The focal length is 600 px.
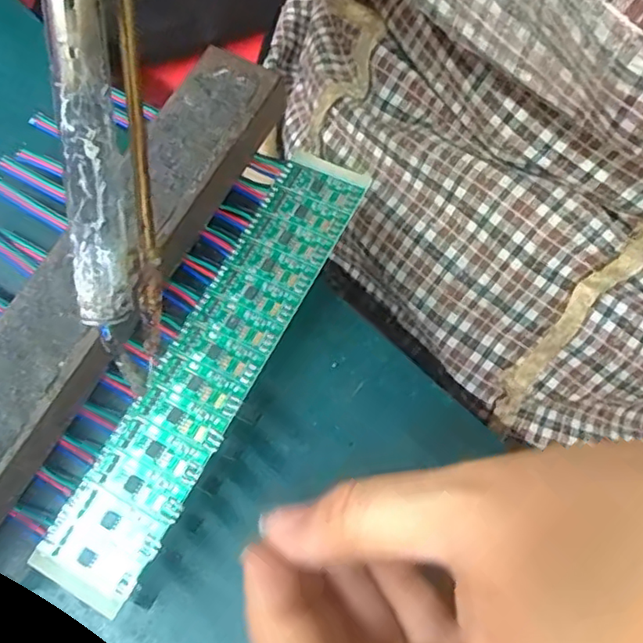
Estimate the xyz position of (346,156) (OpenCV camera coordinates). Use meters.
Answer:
(0.012, -0.075, 0.275)

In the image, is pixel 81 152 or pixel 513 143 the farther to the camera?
pixel 513 143

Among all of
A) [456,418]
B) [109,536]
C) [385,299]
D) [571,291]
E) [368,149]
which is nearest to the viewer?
[109,536]

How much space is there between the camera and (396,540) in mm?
143

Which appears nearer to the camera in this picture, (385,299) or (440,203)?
(440,203)

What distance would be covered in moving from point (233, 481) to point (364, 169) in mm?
148

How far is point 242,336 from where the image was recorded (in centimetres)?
20.3

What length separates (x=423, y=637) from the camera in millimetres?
166

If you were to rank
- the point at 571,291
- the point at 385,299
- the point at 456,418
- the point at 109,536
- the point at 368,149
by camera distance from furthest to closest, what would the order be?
the point at 385,299 → the point at 368,149 → the point at 571,291 → the point at 456,418 → the point at 109,536

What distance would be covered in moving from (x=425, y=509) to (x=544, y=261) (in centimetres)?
13.1

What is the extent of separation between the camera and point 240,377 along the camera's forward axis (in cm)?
19.7

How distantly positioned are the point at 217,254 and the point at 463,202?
0.102 m

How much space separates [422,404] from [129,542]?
0.105 m

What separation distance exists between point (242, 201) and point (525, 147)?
0.351ft

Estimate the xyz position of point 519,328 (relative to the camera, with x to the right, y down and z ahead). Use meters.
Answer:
(0.082, 0.003, 0.251)

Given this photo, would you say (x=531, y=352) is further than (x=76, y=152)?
Yes

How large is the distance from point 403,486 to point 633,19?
0.120m

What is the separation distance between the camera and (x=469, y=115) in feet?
0.781

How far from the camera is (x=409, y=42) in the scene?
0.249 meters

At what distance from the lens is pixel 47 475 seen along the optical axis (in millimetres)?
189

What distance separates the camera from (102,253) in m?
0.149

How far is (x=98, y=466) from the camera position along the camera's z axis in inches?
7.46

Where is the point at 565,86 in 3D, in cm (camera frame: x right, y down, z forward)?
(7.2, -6.9, 17.8)
